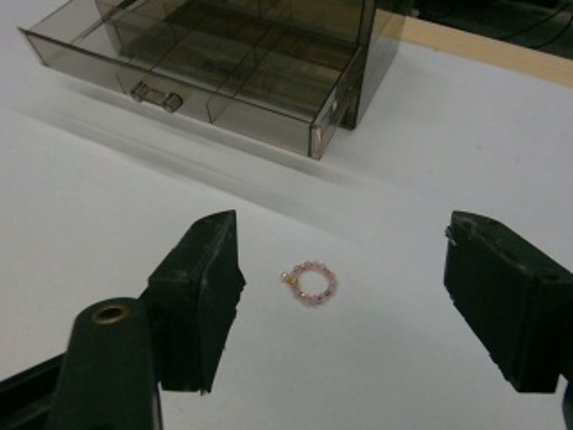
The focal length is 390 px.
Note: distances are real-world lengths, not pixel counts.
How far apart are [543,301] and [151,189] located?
252mm

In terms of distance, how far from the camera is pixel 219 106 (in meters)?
0.245

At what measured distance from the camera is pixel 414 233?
250mm

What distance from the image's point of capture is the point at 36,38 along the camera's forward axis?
27.8 cm

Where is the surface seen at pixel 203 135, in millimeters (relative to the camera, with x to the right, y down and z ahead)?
(-64, -62, 305)

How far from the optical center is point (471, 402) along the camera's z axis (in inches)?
7.51

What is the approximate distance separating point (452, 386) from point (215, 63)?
0.873ft

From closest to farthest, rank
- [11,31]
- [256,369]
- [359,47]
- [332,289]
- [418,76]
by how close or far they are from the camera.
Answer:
[256,369], [332,289], [359,47], [418,76], [11,31]

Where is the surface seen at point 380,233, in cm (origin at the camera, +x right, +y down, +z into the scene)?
(6.1, 1.2, 25.0)

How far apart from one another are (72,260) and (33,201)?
0.197ft

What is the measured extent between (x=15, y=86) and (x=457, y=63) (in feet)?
1.299

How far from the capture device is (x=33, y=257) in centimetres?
24.2

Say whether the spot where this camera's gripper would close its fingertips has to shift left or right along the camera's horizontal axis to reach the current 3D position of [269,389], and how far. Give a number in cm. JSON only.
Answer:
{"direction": "left", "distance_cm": 2.4}

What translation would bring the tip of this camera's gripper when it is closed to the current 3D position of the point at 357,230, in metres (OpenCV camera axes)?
(0.031, 0.004, 0.140)

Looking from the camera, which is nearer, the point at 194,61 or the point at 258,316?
the point at 258,316

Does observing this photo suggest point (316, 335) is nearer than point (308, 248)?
Yes

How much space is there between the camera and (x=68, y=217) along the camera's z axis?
10.20 inches

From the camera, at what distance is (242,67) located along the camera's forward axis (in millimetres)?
288

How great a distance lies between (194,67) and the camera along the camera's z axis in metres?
0.305

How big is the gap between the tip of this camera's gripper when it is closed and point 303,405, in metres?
0.119

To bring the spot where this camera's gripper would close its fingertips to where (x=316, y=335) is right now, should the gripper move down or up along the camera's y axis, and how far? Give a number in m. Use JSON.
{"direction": "down", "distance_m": 0.060}

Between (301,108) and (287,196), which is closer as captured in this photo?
(287,196)

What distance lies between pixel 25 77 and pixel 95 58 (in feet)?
0.432

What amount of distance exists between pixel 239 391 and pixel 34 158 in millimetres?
225

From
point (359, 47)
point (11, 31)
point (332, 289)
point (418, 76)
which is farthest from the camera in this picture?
point (11, 31)

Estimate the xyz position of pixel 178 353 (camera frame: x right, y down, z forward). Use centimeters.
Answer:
(-2.0, 2.5, 7.3)

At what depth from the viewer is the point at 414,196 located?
269 millimetres
